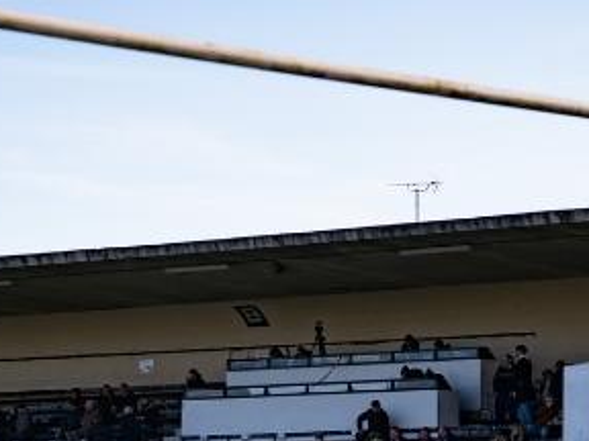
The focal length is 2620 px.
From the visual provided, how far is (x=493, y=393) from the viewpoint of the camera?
49008 mm

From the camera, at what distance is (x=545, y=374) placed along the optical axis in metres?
49.2

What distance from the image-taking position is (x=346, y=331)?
5454 centimetres

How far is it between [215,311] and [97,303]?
111 inches

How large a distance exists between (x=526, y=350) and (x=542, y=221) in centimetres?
719

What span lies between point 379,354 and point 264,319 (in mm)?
5403

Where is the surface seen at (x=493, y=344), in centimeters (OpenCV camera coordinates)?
(396, 246, 5235)

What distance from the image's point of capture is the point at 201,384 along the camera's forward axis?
174 feet

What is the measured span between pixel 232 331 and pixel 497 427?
433 inches

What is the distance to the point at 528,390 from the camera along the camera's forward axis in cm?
4700

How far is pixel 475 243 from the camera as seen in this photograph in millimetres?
47546

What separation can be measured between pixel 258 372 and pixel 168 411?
8.55 feet

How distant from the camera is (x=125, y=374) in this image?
57549 millimetres

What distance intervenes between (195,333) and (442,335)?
6.05 m

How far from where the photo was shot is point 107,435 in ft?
170

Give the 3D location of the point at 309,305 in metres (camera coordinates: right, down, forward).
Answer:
(0.32, 1.78, 55.11)

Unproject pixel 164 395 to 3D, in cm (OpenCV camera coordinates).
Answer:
(-271, 366, 5474)

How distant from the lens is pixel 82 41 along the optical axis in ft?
42.8
